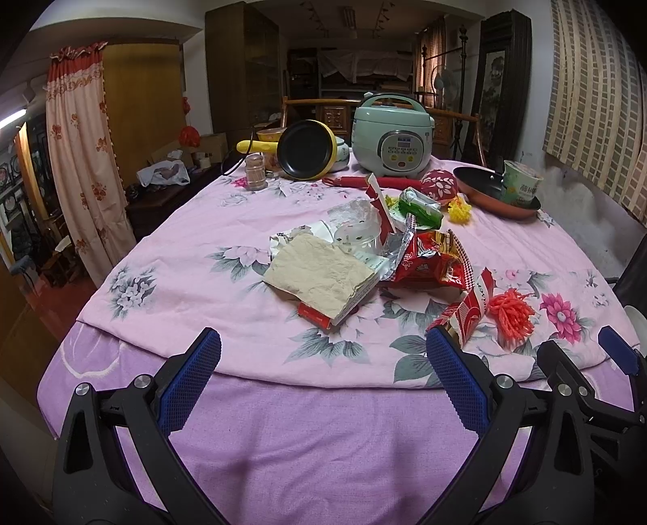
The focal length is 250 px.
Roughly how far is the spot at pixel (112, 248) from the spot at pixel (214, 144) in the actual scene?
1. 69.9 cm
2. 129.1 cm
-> 2. 129.1 cm
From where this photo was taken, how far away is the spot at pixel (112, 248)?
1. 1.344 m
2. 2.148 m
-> 1. 1.344 m
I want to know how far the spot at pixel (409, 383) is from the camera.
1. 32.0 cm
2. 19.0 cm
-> 2. 19.0 cm
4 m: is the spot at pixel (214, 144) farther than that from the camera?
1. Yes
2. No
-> 2. No
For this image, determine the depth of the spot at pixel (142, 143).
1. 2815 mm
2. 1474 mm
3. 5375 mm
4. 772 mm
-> 2. 1474 mm
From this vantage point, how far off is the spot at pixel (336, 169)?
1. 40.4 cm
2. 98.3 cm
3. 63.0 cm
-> 3. 63.0 cm
